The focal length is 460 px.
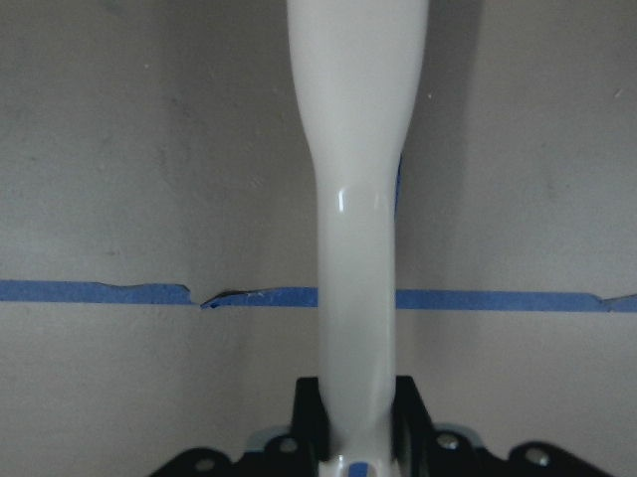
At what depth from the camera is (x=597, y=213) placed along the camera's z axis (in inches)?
8.07

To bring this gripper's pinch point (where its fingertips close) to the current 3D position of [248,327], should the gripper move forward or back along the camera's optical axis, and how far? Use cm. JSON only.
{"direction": "forward", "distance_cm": 5.1}

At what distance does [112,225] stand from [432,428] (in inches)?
5.77

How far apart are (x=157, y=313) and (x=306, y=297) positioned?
0.066 meters

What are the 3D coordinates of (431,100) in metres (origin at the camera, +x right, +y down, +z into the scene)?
(0.043, -0.054, 0.184)

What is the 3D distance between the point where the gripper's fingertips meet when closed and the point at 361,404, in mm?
26

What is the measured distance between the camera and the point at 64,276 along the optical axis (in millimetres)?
196

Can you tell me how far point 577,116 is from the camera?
0.191 meters

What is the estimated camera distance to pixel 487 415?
0.776ft

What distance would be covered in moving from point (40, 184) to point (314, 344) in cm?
13.4

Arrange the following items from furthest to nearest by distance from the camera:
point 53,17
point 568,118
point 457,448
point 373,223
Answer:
point 568,118 → point 53,17 → point 373,223 → point 457,448

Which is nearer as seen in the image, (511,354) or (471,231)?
(471,231)

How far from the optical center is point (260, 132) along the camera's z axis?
0.183 m

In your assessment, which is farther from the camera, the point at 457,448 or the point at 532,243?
the point at 532,243

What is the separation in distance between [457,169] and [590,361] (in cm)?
12.6

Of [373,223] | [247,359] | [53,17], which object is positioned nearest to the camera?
[373,223]

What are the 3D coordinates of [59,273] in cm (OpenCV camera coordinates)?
(-11.3, 1.6, 19.6)

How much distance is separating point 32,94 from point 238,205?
0.087 metres

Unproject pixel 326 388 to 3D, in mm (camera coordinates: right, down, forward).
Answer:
(1, 45, 136)

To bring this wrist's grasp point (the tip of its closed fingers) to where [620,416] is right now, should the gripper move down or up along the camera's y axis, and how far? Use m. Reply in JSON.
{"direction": "down", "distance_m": 0.037}

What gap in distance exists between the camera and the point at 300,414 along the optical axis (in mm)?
131

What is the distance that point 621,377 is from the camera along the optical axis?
0.772 feet

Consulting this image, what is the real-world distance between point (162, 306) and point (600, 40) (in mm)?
213

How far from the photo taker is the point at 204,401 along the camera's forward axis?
221 millimetres

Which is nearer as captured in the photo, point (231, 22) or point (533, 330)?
point (231, 22)

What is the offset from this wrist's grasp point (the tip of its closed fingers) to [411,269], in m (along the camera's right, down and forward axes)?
(0.028, -0.045, 0.047)

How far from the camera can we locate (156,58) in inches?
6.78
